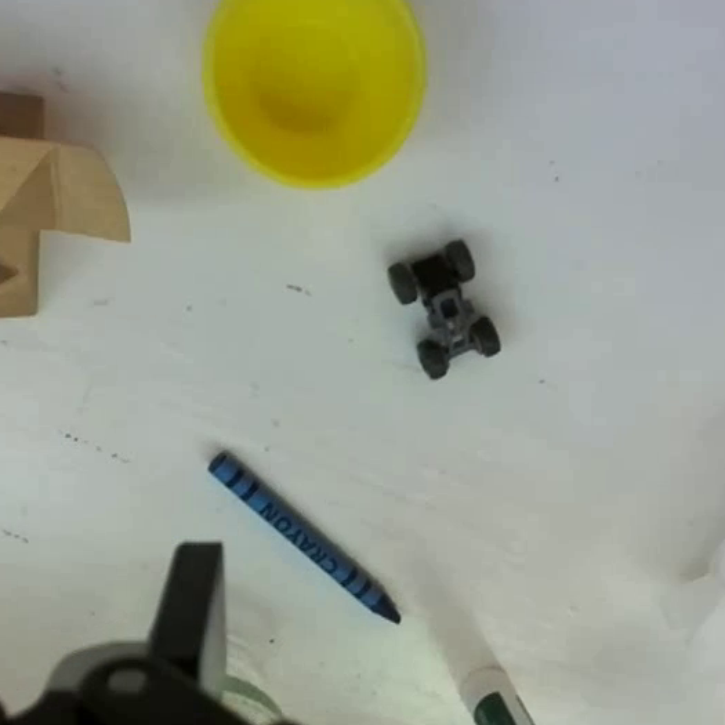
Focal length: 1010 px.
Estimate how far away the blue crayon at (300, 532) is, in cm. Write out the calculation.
True size ≈ 8.4 cm
Opposite edges: (214, 457), (401, 619)
Apparent size = √((401 − 214)² + (619 − 457)²) = 247 px
Depth = focal length × true size / apparent size = 1010 × 8.4 / 247 = 34.3 cm
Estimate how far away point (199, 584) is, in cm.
14.2
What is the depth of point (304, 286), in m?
0.313
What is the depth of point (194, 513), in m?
0.328
